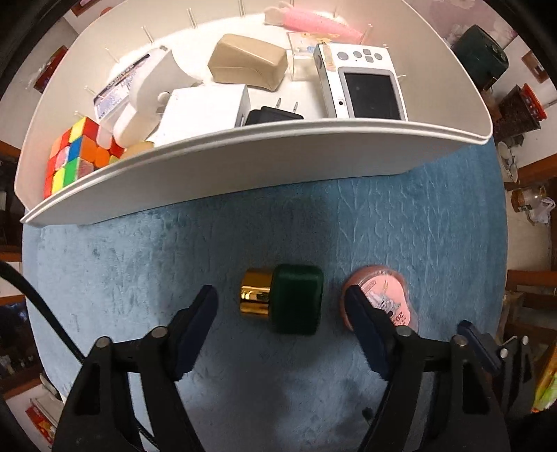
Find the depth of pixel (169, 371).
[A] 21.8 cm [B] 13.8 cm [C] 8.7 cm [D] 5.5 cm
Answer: [D] 5.5 cm
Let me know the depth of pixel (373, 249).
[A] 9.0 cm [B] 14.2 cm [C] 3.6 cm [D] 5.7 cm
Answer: [B] 14.2 cm
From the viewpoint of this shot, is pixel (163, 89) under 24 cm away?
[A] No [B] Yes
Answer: [B] Yes
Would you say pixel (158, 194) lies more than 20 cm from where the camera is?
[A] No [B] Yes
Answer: [A] No
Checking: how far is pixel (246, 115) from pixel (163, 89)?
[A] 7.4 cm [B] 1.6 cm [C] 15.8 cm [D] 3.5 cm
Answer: [A] 7.4 cm
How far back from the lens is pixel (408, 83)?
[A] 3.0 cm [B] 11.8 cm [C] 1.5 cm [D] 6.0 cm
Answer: [B] 11.8 cm
